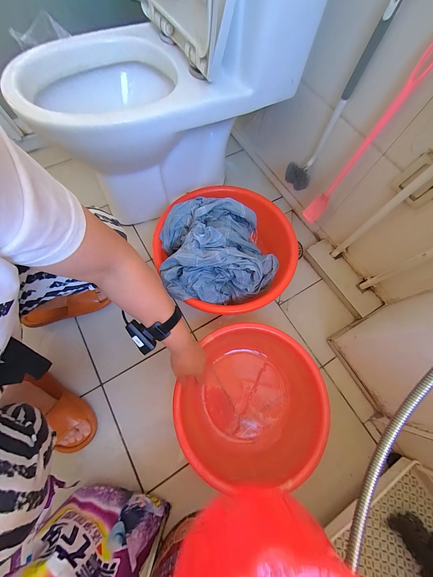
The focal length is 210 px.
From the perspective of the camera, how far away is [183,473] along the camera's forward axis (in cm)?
59.5

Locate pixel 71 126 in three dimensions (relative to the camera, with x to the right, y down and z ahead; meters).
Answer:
(-0.301, -0.335, 0.433)

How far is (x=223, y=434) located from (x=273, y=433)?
0.445 feet

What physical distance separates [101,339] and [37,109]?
0.577 meters

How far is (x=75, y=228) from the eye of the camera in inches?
8.86

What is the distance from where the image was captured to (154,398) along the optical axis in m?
0.632

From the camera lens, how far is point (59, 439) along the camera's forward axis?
1.760 feet

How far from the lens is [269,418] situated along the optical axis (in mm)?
580

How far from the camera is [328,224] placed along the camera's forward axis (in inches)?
30.26

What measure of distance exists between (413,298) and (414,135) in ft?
1.344

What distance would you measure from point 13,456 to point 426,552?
814 mm

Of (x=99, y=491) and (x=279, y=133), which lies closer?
(x=99, y=491)

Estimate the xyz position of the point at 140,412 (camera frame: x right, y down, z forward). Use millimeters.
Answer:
(-224, 365, 617)

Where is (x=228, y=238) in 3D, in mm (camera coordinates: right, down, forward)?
(34, -138, 574)

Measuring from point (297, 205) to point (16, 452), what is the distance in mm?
977

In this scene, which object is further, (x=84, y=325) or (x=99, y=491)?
(x=84, y=325)

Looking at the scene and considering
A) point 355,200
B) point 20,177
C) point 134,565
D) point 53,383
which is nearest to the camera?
point 20,177

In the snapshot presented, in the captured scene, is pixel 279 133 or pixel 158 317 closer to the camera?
pixel 158 317

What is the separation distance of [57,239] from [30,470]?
30.2 cm

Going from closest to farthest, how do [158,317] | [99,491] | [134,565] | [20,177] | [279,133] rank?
1. [20,177]
2. [158,317]
3. [134,565]
4. [99,491]
5. [279,133]

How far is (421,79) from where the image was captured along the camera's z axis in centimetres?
40.6

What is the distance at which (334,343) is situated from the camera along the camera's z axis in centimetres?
65.5

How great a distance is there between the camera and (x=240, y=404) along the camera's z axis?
0.611m
